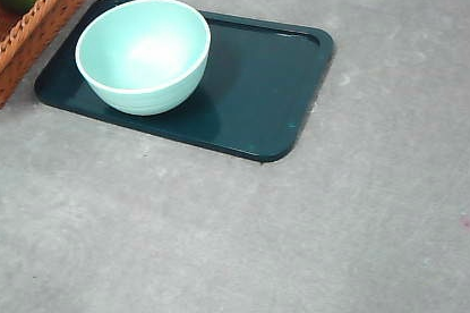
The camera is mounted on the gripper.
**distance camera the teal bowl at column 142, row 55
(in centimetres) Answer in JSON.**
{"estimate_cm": 50.1}

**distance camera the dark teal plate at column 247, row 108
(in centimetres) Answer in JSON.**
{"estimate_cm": 46.5}

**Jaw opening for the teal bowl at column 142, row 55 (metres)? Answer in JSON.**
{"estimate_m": 0.120}

